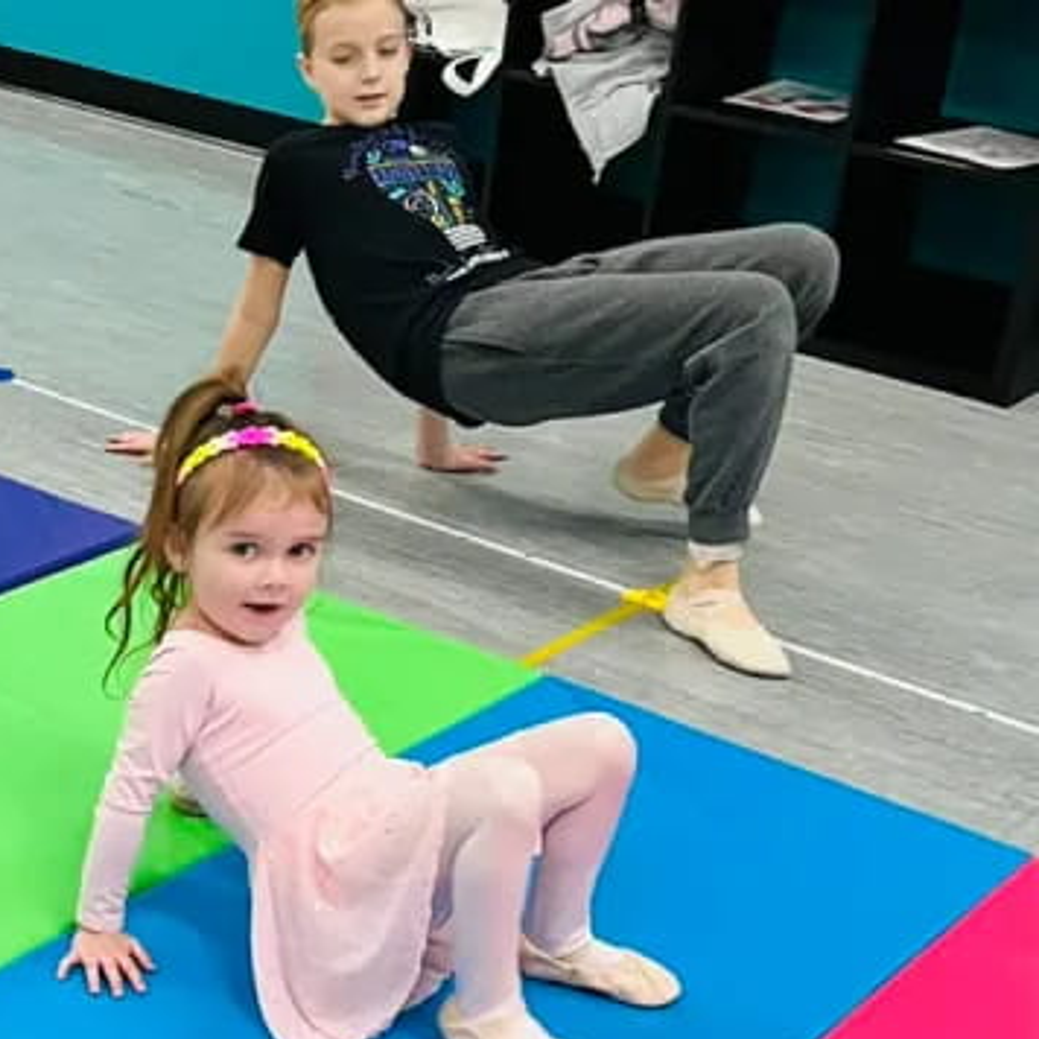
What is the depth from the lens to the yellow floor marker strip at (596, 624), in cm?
295.9
